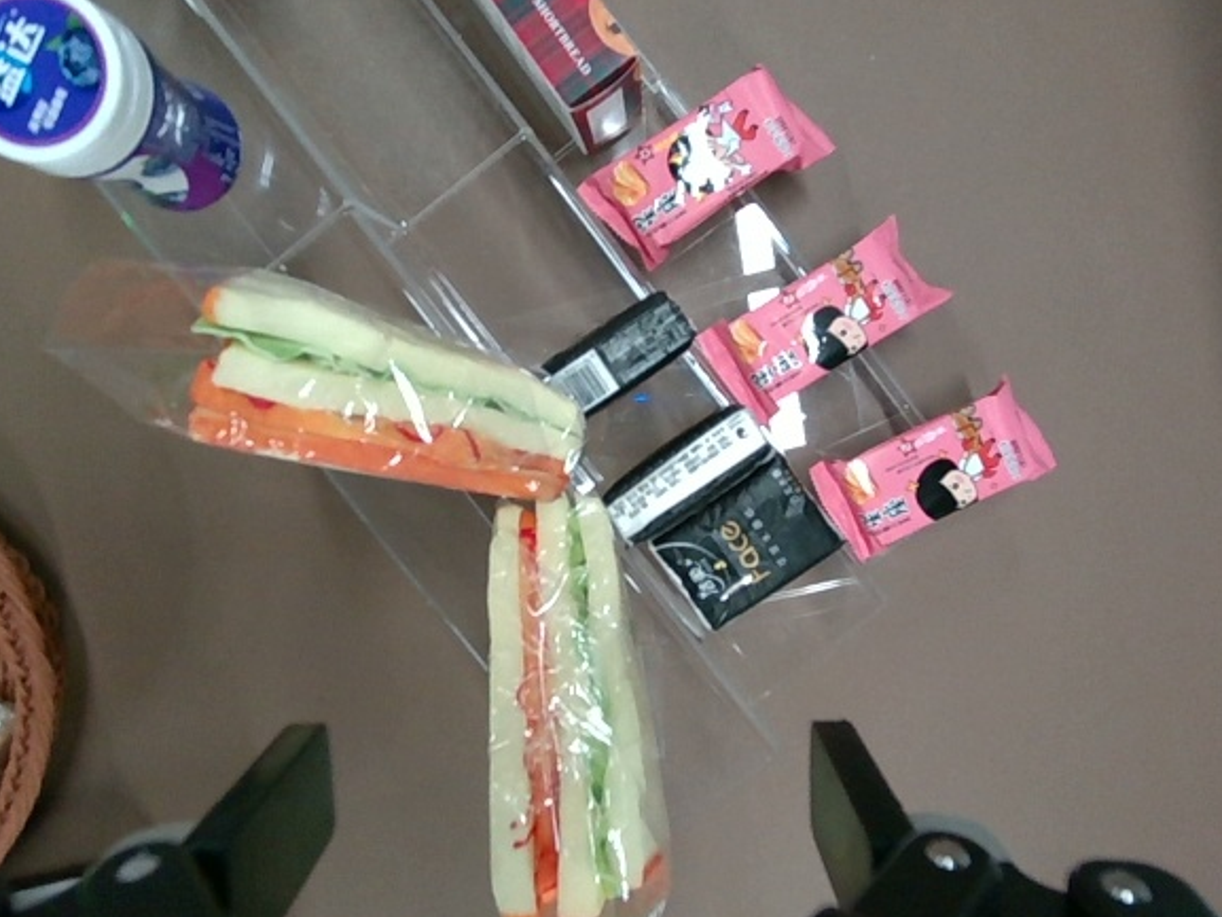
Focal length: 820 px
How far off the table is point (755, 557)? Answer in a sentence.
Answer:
It's 0.123 m up.
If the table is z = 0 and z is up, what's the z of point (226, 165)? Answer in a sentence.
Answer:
Its height is 0.161 m.
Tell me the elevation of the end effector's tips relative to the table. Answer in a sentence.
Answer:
The tips are 0.333 m up.
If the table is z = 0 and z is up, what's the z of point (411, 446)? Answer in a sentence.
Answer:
It's 0.209 m up.
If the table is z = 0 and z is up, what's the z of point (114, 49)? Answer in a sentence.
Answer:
Its height is 0.231 m.
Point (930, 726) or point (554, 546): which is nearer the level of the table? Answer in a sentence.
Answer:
Point (930, 726) is lower.
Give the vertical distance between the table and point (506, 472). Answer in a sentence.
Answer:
It's 0.181 m up.
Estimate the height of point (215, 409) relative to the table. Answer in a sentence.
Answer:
It's 0.249 m up.
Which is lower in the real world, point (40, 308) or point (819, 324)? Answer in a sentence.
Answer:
It's point (40, 308).
